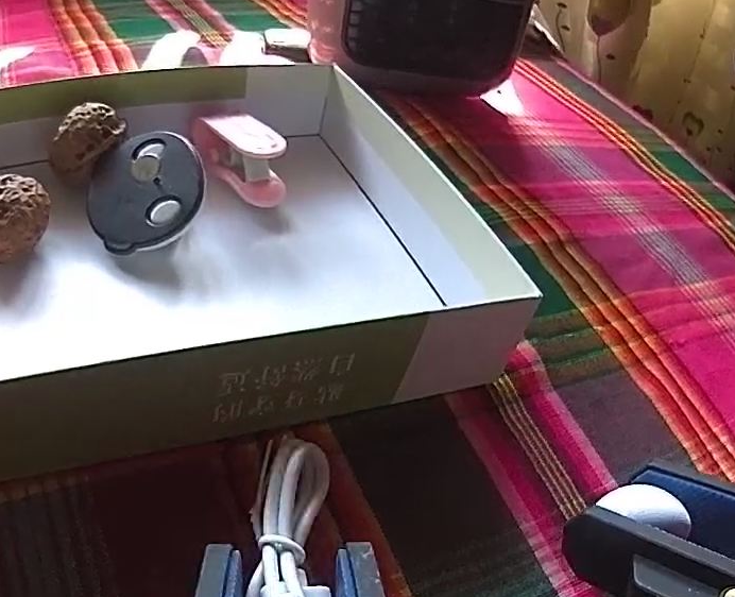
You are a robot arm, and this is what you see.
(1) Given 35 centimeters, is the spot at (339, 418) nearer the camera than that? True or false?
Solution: True.
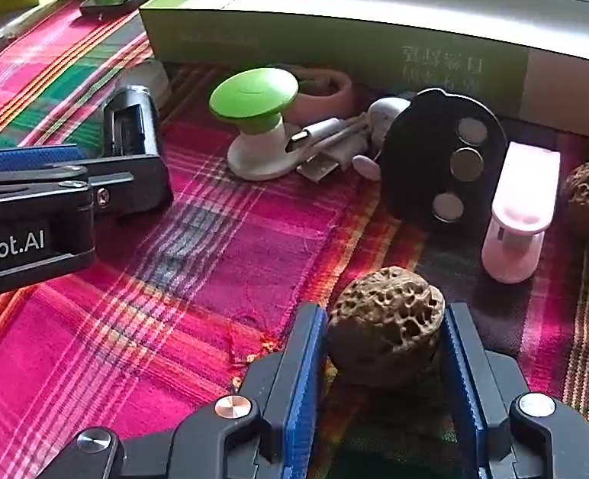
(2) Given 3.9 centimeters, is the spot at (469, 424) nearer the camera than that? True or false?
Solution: False.
